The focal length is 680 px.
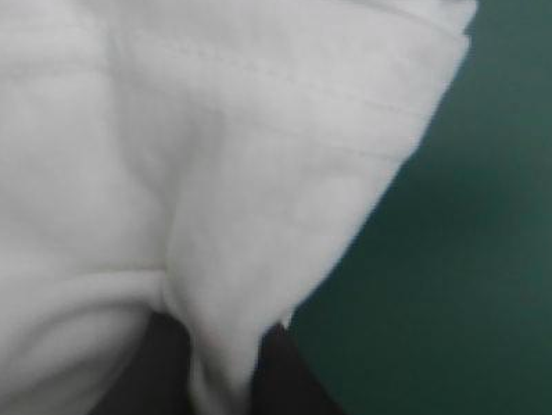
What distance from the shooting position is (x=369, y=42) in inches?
4.13

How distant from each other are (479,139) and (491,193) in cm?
1.1

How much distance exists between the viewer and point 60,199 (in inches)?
4.64

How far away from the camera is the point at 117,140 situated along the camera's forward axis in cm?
11.7

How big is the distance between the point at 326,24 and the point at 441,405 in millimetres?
86

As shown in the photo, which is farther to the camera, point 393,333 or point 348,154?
point 393,333

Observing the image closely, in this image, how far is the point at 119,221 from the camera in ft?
0.39

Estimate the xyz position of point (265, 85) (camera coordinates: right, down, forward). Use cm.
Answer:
(-0.2, -1.9, 10.4)

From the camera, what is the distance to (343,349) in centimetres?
14.5

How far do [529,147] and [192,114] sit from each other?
62mm

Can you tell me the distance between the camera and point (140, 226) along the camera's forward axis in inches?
4.69

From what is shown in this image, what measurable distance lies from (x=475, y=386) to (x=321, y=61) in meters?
0.08

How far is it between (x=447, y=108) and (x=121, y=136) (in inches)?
2.29

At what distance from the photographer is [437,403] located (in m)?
0.15

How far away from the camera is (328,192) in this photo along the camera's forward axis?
0.10 meters

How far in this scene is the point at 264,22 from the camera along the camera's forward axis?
0.10m

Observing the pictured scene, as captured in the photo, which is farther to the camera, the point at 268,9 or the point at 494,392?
the point at 494,392

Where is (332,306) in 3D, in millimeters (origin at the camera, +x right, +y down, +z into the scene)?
(11, 20, 141)

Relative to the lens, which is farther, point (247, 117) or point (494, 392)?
point (494, 392)

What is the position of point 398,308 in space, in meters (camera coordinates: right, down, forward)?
(0.024, 0.020, 0.141)
